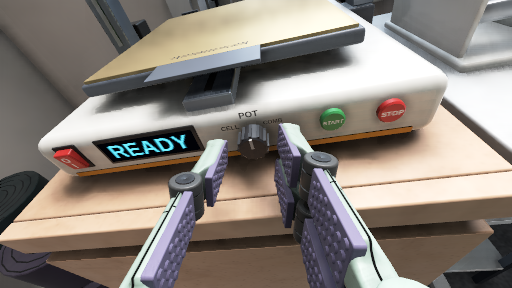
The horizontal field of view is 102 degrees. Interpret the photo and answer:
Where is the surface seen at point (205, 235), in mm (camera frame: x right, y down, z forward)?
(-41, 74, 168)

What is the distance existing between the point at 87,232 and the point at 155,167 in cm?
7.3

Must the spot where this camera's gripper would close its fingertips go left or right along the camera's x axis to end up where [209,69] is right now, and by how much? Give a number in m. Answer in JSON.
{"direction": "left", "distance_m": 0.031}

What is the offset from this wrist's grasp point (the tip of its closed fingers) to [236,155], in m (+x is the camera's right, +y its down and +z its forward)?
(-0.016, -0.002, 0.070)

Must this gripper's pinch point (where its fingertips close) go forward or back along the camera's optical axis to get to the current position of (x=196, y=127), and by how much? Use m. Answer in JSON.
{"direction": "forward", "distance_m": 0.034}

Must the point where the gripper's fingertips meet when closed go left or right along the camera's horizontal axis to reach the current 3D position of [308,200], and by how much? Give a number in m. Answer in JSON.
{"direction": "right", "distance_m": 0.025}

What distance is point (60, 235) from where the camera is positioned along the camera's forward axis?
0.174 metres

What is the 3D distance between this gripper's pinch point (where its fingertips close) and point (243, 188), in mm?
46

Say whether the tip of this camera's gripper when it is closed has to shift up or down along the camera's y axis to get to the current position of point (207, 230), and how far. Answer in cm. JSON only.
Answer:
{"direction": "down", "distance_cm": 5.4}

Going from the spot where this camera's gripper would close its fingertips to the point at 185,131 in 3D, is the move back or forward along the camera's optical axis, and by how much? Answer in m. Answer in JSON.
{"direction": "forward", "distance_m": 0.034}

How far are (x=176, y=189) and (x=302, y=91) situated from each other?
111 mm

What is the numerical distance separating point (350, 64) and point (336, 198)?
0.463 ft

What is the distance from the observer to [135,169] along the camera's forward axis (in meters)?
0.215

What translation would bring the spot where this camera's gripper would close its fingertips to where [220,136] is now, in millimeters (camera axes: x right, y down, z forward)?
(-26, -19, 39)

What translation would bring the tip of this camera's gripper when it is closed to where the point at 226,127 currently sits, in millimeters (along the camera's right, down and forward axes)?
(-20, -26, 32)

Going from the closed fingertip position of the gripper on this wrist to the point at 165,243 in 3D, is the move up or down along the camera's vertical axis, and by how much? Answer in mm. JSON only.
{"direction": "down", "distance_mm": 17}

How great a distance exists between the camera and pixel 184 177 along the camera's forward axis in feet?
0.313

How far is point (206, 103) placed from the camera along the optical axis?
0.160m

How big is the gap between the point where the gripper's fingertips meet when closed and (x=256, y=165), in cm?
5.5

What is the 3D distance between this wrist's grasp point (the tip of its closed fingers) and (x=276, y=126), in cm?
4.5
